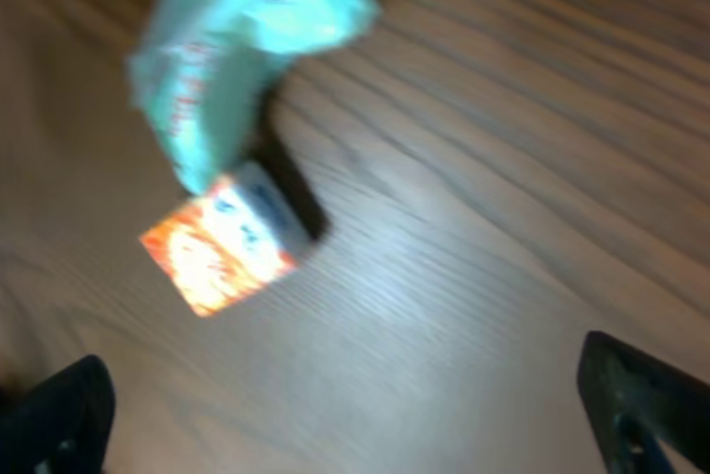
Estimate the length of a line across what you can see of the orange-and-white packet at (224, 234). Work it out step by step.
Physical size ~ 5.1 cm
Opposite edges: (196, 197), (263, 286)
Size in pixels = sqrt((263 - 196)**2 + (286 - 197)**2) = 111 px
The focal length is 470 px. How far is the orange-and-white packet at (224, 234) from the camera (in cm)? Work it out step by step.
Depth = focal length * physical size / size in pixels = 470 * 5.1 / 111 = 21.6 cm
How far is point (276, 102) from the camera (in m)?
0.211
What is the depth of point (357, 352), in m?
0.242
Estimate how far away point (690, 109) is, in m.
0.146
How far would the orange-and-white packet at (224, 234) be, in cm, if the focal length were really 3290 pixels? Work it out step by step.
Depth = focal length * physical size / size in pixels = 3290 * 5.1 / 111 = 151.2 cm
